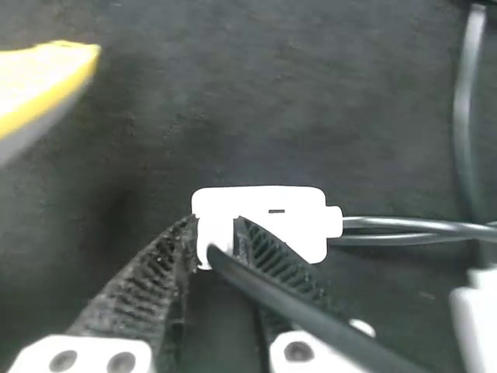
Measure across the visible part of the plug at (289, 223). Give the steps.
Actual size ≈ 5.4 cm
Edge pixels: (197, 229), (342, 221)
Apparent size = sqrt((342 - 197)^2 + (229 - 221)^2) = 145 px
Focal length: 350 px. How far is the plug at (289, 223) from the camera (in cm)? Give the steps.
Depth = focal length * actual size / apparent size = 350 * 5.4 / 145 = 13.0 cm
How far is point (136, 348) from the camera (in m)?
0.074
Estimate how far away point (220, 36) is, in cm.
14.4
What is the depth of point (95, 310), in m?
0.086
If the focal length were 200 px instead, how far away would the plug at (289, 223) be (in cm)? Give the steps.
Depth = focal length * actual size / apparent size = 200 * 5.4 / 145 = 7.4 cm
